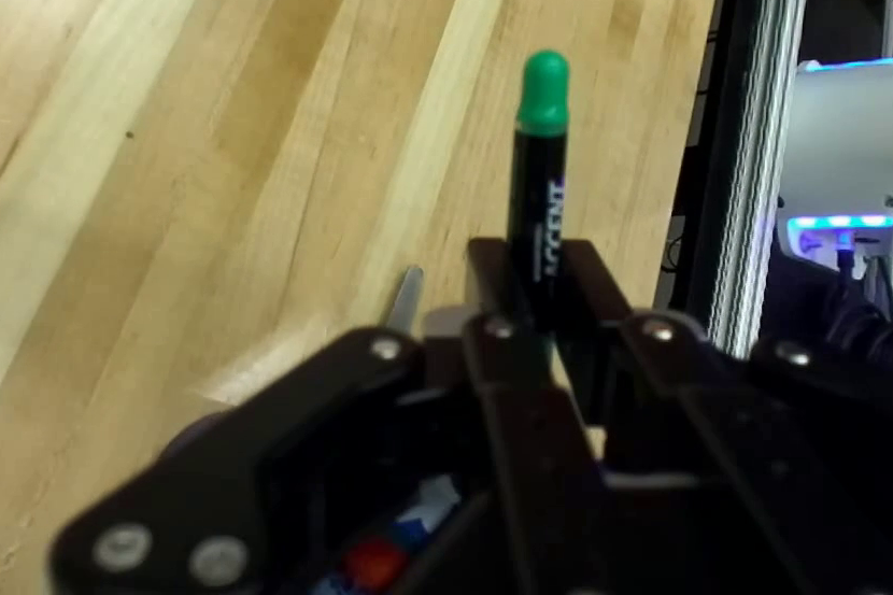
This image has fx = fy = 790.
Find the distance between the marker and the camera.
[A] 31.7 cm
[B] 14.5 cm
[B] 14.5 cm
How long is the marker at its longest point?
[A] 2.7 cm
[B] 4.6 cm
[B] 4.6 cm
